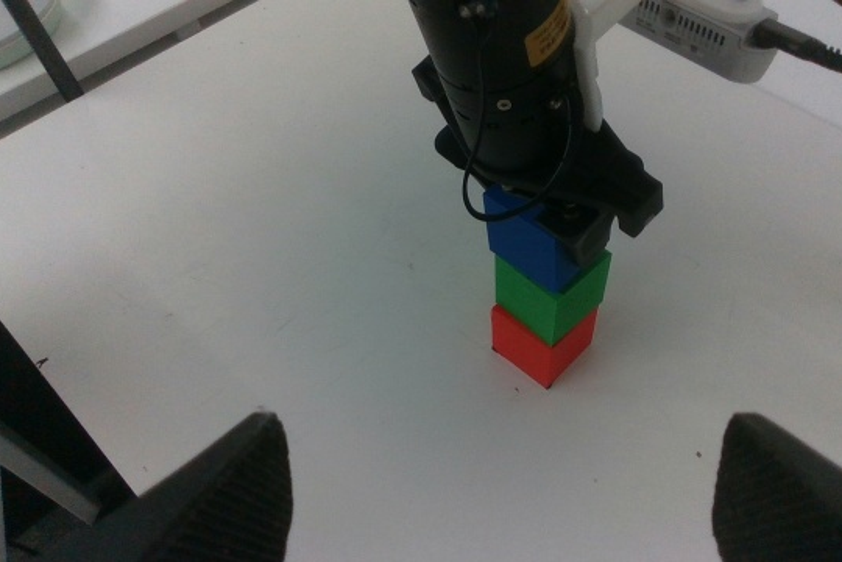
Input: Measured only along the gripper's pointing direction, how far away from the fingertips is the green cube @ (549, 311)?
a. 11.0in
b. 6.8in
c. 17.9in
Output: a
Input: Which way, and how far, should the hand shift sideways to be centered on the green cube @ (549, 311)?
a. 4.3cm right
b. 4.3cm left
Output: a
